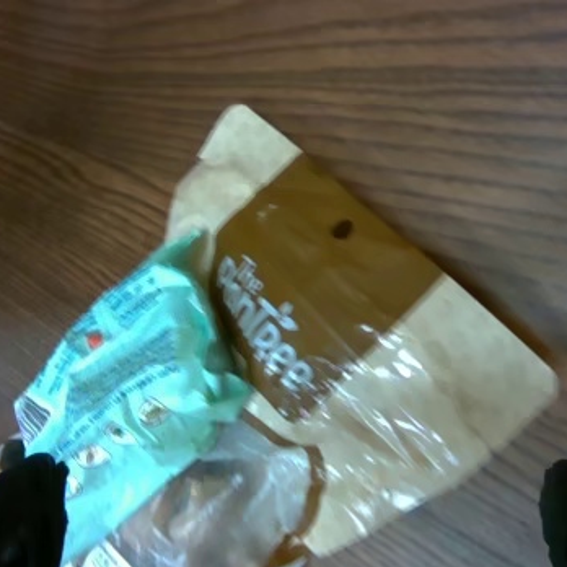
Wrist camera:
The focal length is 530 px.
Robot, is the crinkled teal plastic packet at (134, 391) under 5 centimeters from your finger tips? no
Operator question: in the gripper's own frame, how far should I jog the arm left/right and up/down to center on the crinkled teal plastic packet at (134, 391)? left 5.6 centimeters and down 2.4 centimeters
